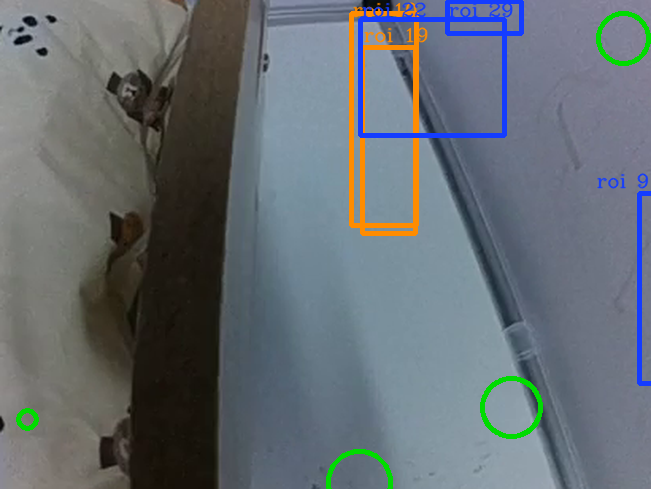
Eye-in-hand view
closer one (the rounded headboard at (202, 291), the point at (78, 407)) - the rounded headboard at (202, 291)
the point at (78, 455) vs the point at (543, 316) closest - the point at (78, 455)
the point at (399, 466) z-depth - 32 centimeters
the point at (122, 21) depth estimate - 24 centimeters
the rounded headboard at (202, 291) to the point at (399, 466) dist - 29 centimeters
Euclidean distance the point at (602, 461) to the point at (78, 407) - 32 centimeters
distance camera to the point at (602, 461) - 32 centimeters
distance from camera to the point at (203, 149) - 7 centimeters
